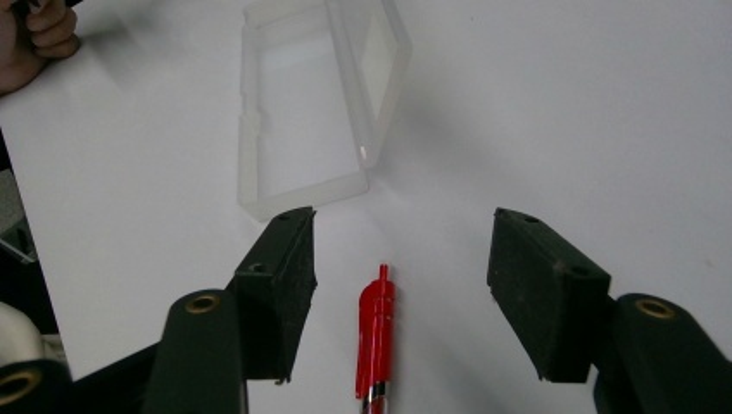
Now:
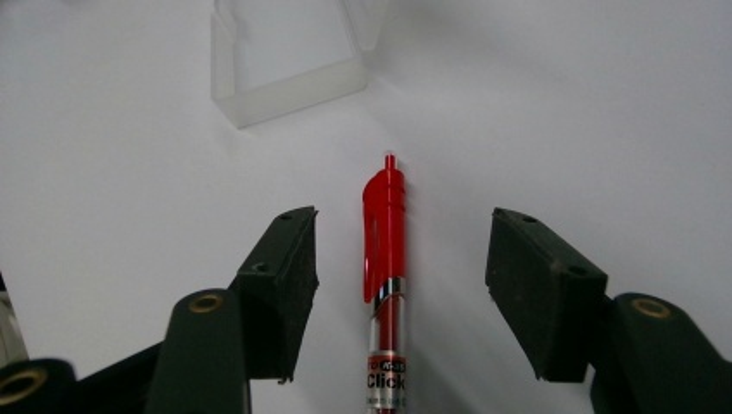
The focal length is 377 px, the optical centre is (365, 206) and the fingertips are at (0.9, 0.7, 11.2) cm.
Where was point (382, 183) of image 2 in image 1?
[375, 293]
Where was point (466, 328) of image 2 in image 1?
out of view
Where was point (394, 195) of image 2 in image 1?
[385, 304]
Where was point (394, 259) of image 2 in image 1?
[382, 365]
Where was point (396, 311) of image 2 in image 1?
[380, 412]
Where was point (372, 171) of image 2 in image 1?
[367, 279]
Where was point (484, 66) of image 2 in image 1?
[471, 176]
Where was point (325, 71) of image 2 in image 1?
[333, 183]
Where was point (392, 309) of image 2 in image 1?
[376, 411]
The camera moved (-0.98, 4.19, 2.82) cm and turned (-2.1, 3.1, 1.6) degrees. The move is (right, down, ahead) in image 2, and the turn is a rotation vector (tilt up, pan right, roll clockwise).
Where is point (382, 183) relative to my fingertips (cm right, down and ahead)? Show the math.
In image 1: (375, 293)
Lens distortion: small
Corrected for the turn = (375, 293) rotated by (2.1, -3.1, -1.6) degrees = (357, 279)
Parallax in y = 279 - 183 = 96 px
Pixels from centre = 279 - 206 = 73 px
Depth = (focal length * move down - pixels from centre * move ahead) / parallax = (377 * 4.19 - 73 * 2.82) / 96 = (1579.63 - 205.86) / 96 = 1373.77 / 96 = 14.3 cm
Right of the camera = (x - centre x) * depth / focal length = (382 - 365) * 14.3 / 377 = 0.6 cm
Down from the camera = (y - centre y) * depth / focal length = (183 - 206) * 14.3 / 377 = -0.9 cm
From the fingertips = (right, down, depth) - fingertips = (0.6, -0.9, 14.3) - (0.9, 0.7, 11.2) = (-0.3, -1.6, 3.1) cm
Between the fingers? no
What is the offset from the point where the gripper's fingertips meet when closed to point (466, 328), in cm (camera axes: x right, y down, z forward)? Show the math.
In image 1: out of view, so can't triangulate
Depth by eye ~ 12.1 cm
Right of the camera = (x - centre x) * depth / focal length = (466 - 365) * 12.1 / 377 = 3.2 cm
Down from the camera = (y - centre y) * depth / focal length = (328 - 206) * 12.1 / 377 = 3.9 cm
From the fingertips = (right, down, depth) - fingertips = (3.2, 3.9, 12.1) - (0.9, 0.7, 11.2) = (2.3, 3.2, 0.9) cm
Between the fingers? no
